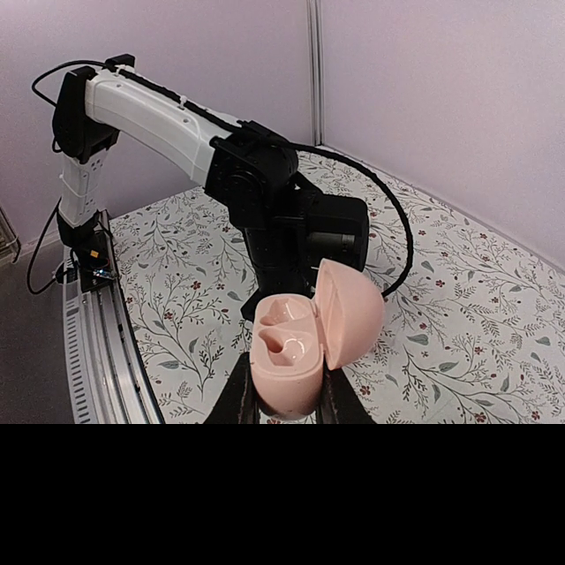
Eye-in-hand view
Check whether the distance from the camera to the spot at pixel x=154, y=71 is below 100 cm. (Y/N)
Y
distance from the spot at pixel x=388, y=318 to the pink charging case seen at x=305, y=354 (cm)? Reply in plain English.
Around 39.5 cm, point to point.
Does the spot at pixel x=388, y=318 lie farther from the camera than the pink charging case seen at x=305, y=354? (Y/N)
Y
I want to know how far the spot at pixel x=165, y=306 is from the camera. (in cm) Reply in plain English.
46.3 cm.
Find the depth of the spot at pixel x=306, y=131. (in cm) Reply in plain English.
101.9 cm or so.
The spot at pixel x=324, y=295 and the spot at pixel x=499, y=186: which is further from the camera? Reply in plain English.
It would be the spot at pixel x=499, y=186.
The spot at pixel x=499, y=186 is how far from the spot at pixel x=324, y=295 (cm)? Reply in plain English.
Somewhere around 64.7 cm.
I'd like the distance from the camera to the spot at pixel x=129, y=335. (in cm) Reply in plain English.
The camera is 41.2 cm from the spot at pixel x=129, y=335.
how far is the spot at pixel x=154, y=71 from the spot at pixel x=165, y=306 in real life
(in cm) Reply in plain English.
approx 56.6 cm
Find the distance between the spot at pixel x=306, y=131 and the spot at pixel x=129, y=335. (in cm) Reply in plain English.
Roughly 83.6 cm in a straight line.
